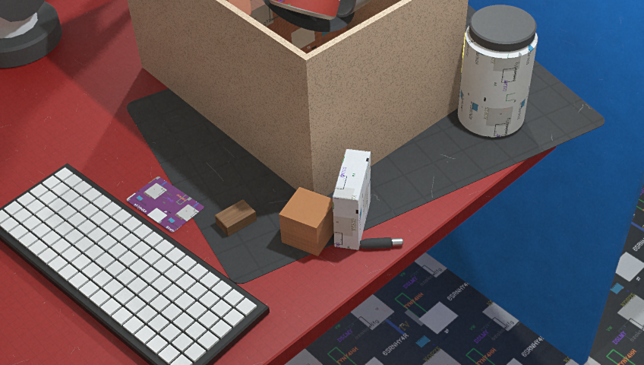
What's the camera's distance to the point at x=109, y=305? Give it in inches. 38.3 inches
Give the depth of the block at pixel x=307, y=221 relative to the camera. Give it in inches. 39.5 inches
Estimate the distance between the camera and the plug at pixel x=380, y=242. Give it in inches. 40.5 inches
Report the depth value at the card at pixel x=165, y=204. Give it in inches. 43.2 inches
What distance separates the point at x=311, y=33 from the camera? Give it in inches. 47.9 inches
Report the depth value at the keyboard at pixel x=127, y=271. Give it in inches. 39.5 inches
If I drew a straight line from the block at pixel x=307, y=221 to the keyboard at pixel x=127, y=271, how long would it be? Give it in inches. 8.3 inches
